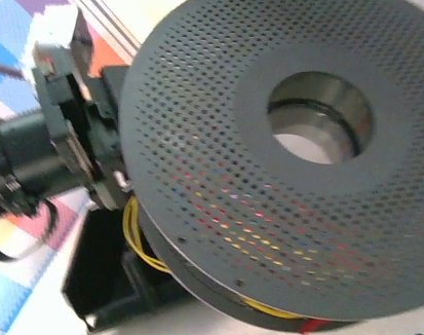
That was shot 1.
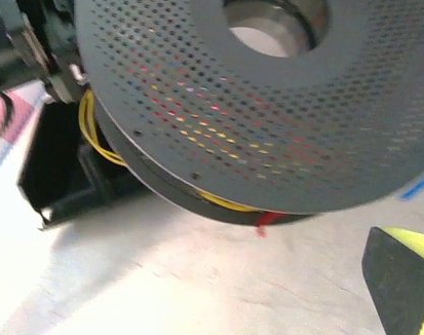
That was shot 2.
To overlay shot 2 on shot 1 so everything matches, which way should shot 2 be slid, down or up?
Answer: Down.
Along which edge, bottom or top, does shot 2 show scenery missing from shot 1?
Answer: Bottom.
